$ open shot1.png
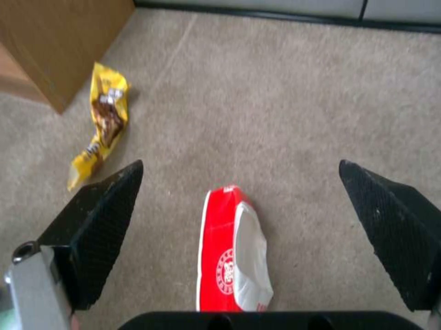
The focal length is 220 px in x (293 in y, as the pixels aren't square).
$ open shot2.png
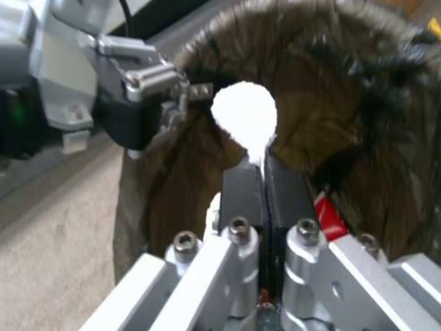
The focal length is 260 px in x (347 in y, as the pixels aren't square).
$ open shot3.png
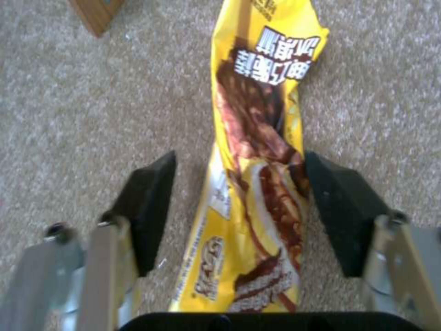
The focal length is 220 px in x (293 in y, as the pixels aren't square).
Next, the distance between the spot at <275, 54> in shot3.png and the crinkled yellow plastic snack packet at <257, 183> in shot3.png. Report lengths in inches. 2.6
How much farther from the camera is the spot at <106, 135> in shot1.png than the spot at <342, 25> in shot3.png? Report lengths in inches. 8.9
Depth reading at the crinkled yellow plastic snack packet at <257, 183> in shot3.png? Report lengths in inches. 5.0
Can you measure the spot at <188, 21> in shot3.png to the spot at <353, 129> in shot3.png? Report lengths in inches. 5.3
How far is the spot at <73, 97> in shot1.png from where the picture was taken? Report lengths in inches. 19.3
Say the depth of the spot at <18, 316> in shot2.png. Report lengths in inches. 26.2
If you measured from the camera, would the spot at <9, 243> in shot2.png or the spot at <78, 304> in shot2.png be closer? spot at <78, 304> in shot2.png
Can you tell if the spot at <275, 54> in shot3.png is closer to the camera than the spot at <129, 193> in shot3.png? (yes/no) no
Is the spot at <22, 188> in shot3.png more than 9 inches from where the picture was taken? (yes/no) no
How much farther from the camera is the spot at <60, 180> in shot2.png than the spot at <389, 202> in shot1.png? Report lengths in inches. 30.8
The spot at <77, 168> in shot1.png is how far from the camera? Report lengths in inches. 14.0
